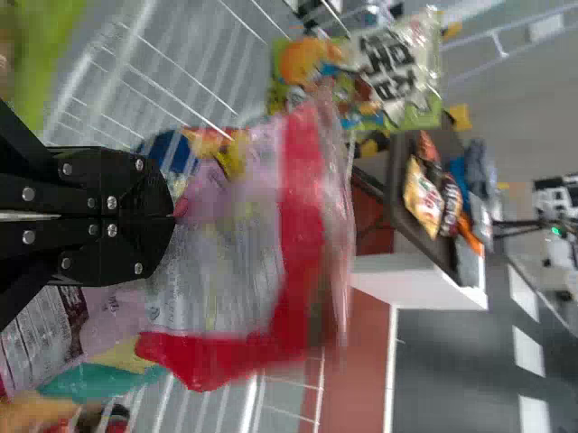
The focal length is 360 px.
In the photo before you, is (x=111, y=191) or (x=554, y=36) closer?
(x=111, y=191)

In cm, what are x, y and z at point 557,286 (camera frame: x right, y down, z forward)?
(446.0, 122.0, 594.1)

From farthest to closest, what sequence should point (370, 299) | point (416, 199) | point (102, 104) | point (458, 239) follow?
point (370, 299), point (458, 239), point (416, 199), point (102, 104)

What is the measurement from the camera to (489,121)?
185.7 centimetres

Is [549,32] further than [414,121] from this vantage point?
Yes

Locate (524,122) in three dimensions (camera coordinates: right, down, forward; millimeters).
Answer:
(1179, -472, 1799)

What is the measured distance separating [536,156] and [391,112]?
2016mm

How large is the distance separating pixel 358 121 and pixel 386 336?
2369 millimetres

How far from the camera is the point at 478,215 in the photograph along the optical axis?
4.744 ft

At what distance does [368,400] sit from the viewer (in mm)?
2268

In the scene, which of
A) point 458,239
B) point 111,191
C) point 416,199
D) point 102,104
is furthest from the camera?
point 458,239

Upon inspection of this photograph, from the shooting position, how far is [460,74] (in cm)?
170.1

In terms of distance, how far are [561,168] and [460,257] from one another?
111.7 cm

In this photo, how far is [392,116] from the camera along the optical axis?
1.334ft

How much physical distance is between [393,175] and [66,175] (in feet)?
3.682

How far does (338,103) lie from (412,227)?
0.863m

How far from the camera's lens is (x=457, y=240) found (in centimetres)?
140.3

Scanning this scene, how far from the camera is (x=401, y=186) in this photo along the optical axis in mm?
1169

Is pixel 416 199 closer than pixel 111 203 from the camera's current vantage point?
No

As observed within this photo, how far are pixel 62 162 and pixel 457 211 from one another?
1.403m

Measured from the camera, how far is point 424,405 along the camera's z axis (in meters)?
2.733

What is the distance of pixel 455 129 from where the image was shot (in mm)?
1776

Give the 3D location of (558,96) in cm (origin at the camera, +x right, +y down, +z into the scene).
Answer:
(122.1, -54.7, 162.1)
